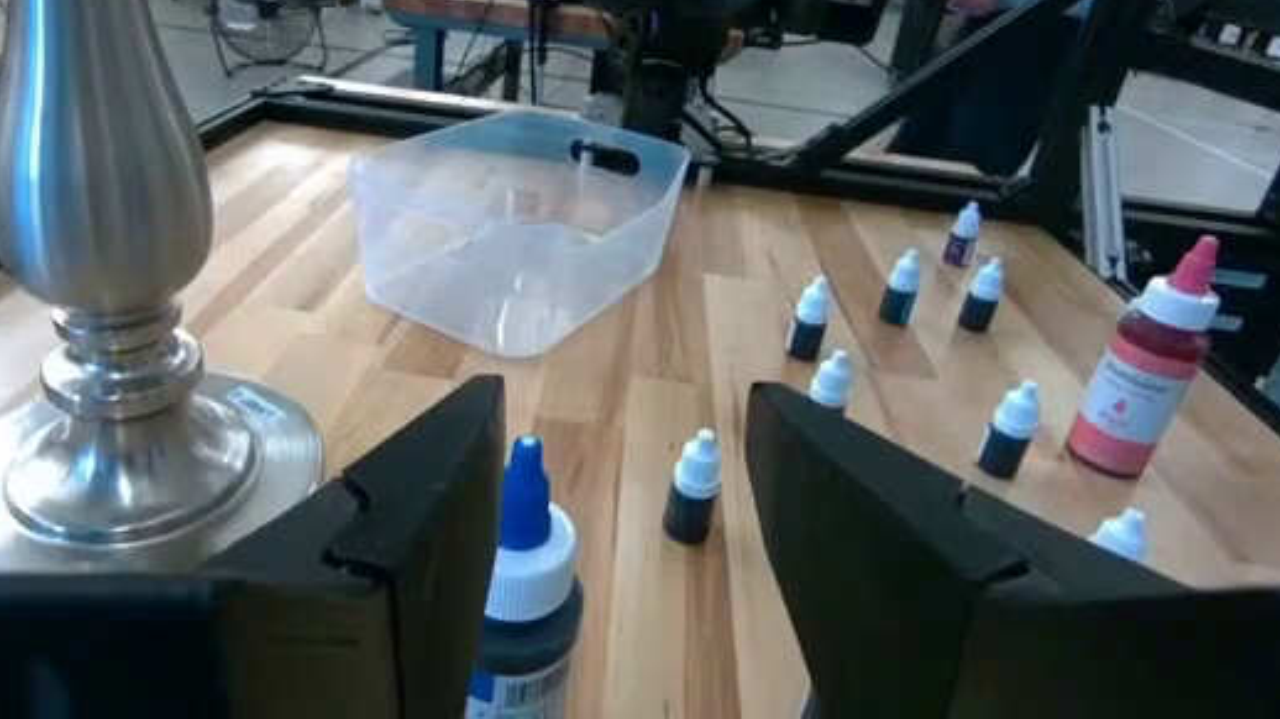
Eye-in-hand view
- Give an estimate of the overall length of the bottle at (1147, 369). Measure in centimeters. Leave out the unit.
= 12.3
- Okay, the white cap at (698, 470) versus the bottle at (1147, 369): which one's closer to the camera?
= white cap
